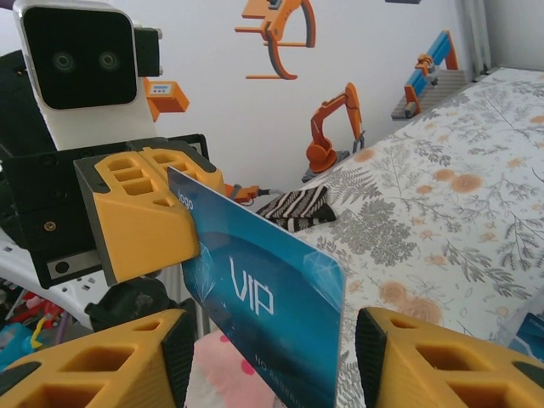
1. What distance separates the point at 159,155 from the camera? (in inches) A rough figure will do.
6 inches
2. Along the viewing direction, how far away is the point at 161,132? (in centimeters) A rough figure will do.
64 centimeters
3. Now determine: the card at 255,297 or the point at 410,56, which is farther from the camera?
the point at 410,56
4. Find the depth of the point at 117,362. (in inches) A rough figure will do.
3 inches
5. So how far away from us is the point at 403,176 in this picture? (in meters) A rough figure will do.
0.56 meters
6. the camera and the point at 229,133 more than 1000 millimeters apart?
no
